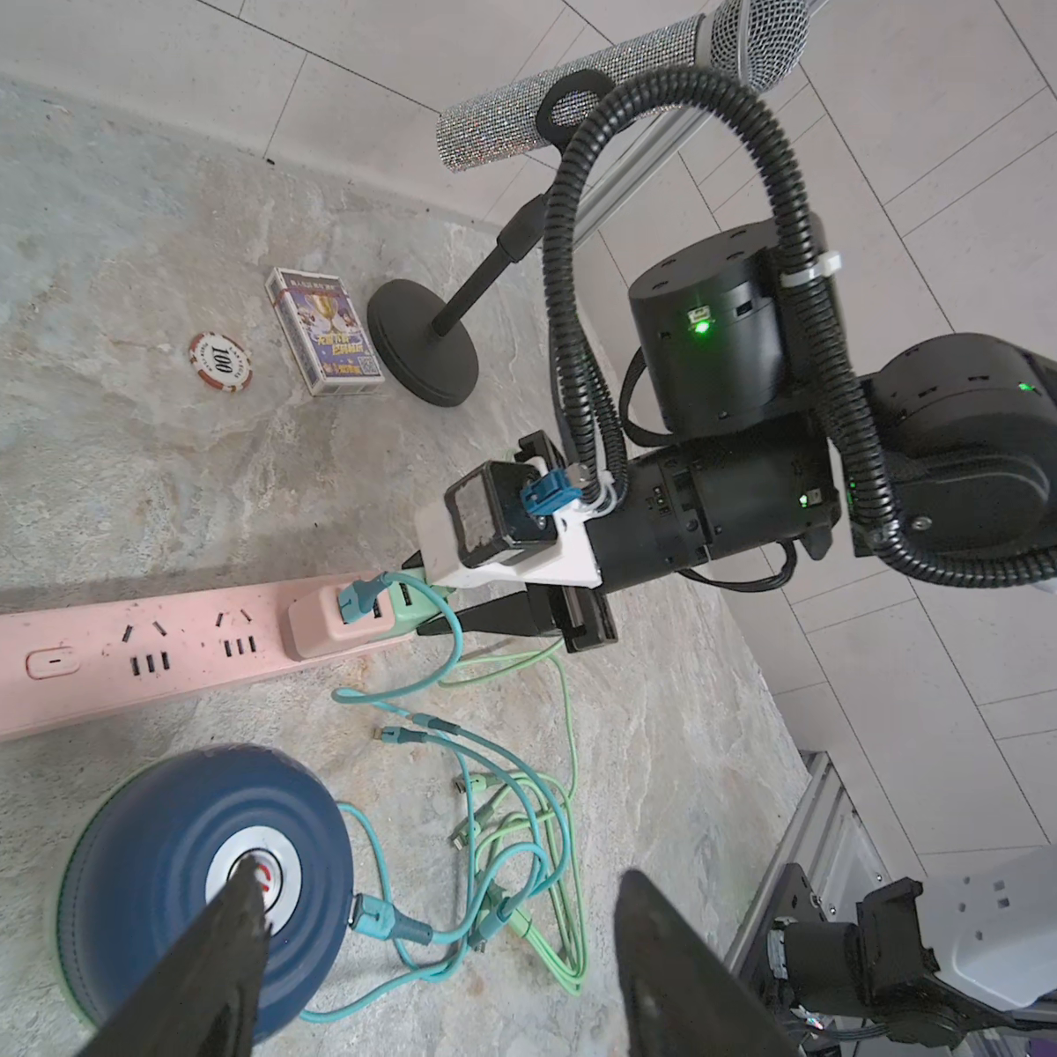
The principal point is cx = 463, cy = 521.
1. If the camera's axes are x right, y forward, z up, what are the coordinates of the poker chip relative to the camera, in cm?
(-13.8, 37.4, 11.2)
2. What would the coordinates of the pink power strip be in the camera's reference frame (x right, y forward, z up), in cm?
(-14.3, 24.7, -4.1)
